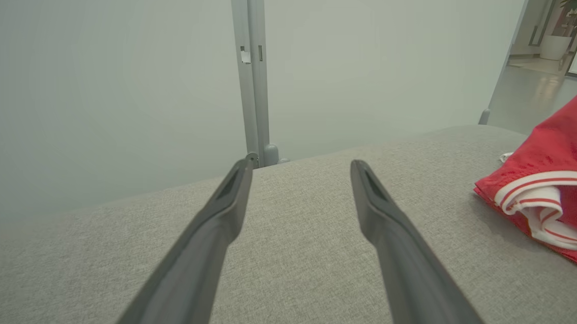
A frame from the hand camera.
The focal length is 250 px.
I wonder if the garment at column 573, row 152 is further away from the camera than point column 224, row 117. no
